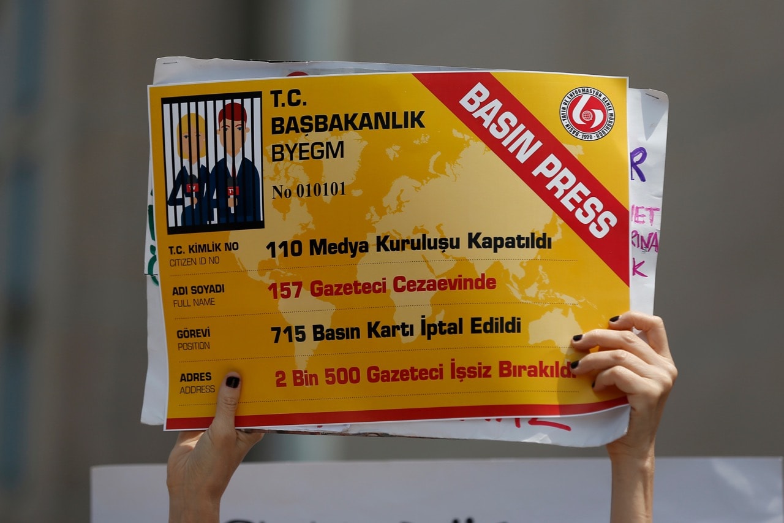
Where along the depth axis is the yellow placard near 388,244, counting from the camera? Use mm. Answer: 940
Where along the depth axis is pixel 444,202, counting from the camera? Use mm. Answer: 940
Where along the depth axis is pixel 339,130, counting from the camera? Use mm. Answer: 945
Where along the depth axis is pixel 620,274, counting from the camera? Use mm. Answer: 947
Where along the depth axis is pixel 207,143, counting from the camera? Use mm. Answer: 946
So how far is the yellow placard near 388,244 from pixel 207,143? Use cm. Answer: 18.5
